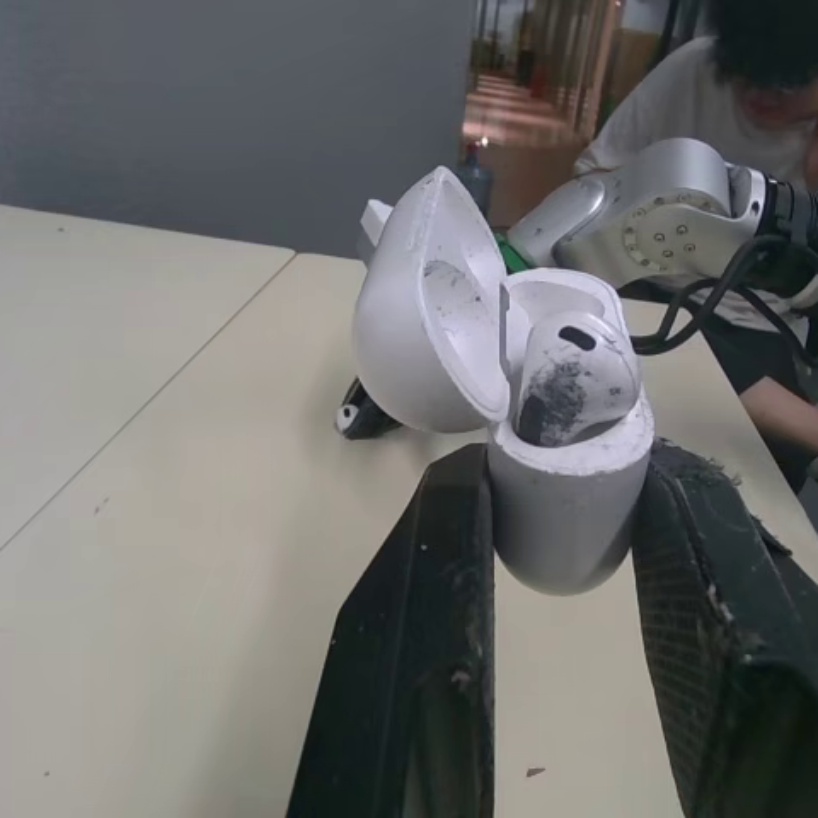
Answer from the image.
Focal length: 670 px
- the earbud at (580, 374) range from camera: 3 in
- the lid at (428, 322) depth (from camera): 3 in
